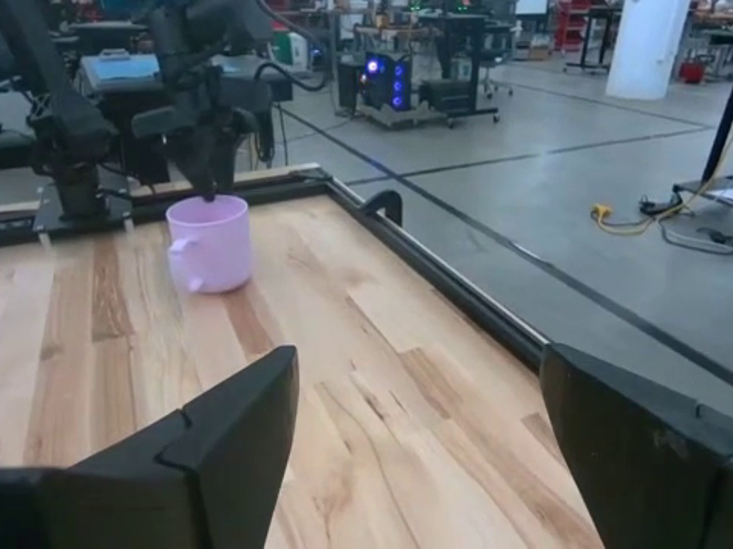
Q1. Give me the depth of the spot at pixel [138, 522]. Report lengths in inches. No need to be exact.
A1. 2 inches

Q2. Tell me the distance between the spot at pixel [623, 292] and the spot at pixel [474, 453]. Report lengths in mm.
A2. 2126 millimetres

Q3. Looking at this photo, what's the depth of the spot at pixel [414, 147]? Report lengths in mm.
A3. 4180 millimetres

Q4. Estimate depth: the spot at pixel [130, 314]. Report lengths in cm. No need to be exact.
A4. 53 centimetres

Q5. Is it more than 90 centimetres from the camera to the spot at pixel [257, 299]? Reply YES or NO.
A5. NO

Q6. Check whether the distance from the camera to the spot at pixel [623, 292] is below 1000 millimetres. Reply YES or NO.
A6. NO

